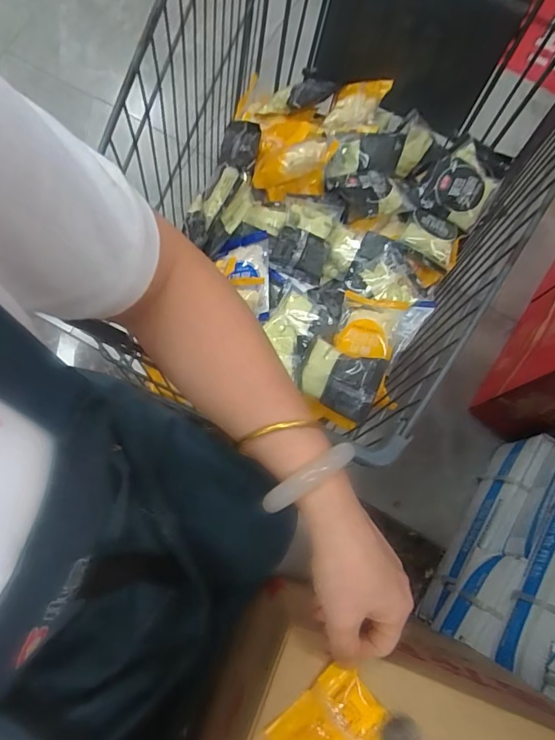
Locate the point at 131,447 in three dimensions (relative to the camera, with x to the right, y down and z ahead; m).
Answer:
(-0.152, 0.081, 0.452)

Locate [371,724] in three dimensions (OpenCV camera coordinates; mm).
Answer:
(63, 235, 275)

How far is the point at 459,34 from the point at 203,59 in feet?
1.06

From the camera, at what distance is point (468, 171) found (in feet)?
1.95

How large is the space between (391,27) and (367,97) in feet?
0.32

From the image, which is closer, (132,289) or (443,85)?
(132,289)

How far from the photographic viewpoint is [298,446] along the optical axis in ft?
0.93

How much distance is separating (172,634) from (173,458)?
21.0cm

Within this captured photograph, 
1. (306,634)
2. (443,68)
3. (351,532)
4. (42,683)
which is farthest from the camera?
(443,68)

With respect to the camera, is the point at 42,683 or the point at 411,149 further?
the point at 411,149

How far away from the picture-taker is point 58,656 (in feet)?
1.34

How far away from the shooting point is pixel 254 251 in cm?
57.9

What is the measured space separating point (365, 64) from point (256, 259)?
35.8 centimetres

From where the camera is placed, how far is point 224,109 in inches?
25.55

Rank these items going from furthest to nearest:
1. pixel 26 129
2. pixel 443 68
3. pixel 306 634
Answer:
pixel 443 68 → pixel 306 634 → pixel 26 129

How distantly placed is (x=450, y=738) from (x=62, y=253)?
39.5 centimetres

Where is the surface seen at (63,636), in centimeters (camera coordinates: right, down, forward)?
(-21.6, 26.8, 41.3)

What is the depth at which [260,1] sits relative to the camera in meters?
0.63

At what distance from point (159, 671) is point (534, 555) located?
0.60 meters

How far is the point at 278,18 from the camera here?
1.40m

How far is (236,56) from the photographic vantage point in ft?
2.01

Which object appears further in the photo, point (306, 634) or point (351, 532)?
point (306, 634)

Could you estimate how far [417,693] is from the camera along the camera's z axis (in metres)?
0.30
